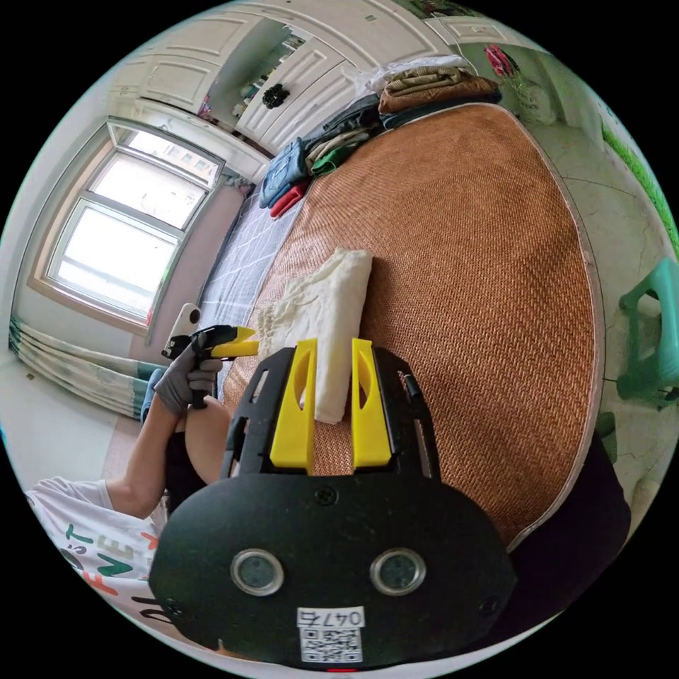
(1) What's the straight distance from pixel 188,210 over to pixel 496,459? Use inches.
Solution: The distance is about 99.9 inches.
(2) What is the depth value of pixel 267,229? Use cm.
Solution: Looks like 75.4 centimeters.
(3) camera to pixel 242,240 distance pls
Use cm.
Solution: It's 105.1 centimeters away.
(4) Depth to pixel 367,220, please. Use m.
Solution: The depth is 0.300 meters.
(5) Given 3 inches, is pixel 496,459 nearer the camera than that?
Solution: Nope
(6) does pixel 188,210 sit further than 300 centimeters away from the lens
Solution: Nope
